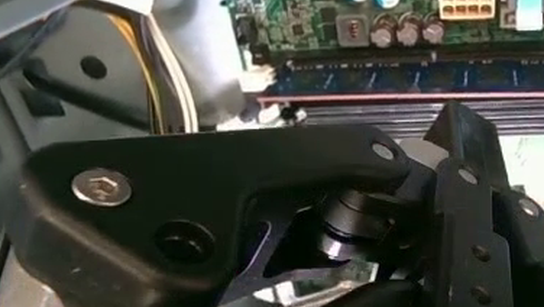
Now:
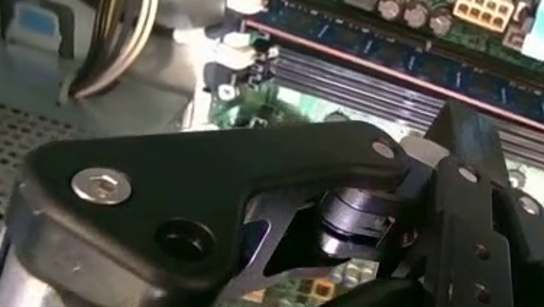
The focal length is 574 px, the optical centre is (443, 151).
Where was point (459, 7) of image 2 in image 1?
[444, 10]
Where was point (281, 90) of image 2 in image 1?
hidden
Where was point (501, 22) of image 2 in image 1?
[489, 8]
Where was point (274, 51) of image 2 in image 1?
[301, 114]
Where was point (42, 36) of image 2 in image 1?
hidden
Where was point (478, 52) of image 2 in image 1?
[483, 44]
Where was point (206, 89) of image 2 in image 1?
hidden
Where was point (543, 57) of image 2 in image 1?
[543, 25]
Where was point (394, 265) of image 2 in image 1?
on the gripper
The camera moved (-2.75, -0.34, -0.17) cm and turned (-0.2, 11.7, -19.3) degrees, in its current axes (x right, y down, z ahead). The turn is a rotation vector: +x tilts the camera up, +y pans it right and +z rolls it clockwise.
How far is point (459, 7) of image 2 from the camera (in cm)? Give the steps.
Same point in image 1: (444, 10)
Lens distortion: small
Without the rotation = (444, 10) rotated by (0.2, -11.7, 19.3) degrees = (376, -5)
Disparity in x = 376 − 459 = -83 px
Pixels from centre = 376 − 443 = -67 px
Depth = (focal length × move right − pixels from centre × move ahead) ÷ disparity = (574 × (-2.75) − (-67) × (-0.17)) ÷ (-83) = (-1578.5 − 11.39) ÷ (-83) = -1589.89 ÷ (-83) = 19.2 cm
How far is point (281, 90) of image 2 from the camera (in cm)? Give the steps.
Same point in image 1: hidden, so can't triangulate
Depth by eye ≈ 21.8 cm
